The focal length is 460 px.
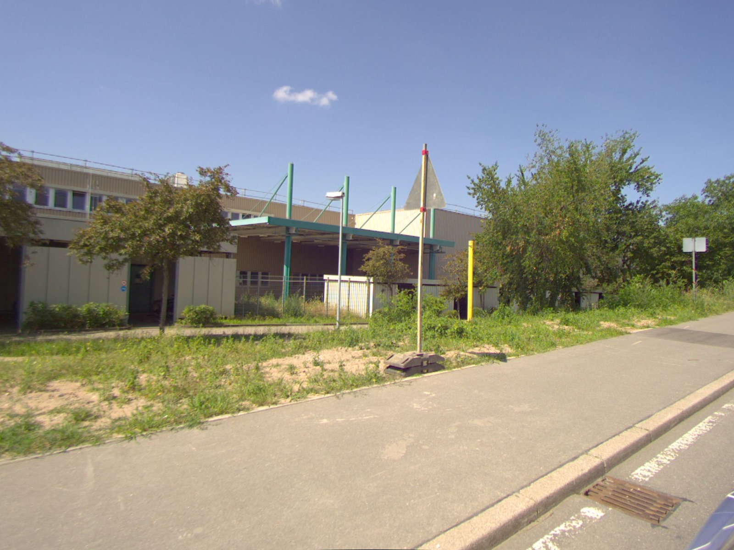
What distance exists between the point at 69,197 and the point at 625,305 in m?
42.9

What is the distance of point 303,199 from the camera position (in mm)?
44972

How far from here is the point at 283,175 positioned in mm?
29661

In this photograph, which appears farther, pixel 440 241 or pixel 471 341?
pixel 440 241

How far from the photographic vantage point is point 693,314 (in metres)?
13.6

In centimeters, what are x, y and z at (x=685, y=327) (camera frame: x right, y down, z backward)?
(789, 127, -1114)

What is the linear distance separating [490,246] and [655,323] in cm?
667

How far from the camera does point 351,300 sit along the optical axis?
86.2 feet

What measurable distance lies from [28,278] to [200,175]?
22.6 feet

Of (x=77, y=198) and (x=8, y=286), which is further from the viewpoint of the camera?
(x=77, y=198)

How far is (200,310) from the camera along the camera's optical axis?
59.4 feet

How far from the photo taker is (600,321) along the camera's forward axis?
11.1 m

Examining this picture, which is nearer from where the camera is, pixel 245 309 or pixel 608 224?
pixel 608 224

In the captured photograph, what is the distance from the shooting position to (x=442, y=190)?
6004 millimetres

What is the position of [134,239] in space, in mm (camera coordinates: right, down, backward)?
(-6160, -909, -12209)

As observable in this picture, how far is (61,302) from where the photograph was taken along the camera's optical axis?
52.0 ft

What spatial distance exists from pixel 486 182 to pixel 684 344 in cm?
911

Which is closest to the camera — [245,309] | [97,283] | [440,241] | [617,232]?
[97,283]

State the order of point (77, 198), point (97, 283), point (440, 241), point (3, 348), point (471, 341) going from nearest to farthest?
1. point (471, 341)
2. point (3, 348)
3. point (97, 283)
4. point (440, 241)
5. point (77, 198)

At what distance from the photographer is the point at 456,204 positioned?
43612mm

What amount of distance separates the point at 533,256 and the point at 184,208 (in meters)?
10.9

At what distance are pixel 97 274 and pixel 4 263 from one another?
221 inches

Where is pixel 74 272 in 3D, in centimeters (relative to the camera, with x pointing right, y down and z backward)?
(-1019, -7, -1608)
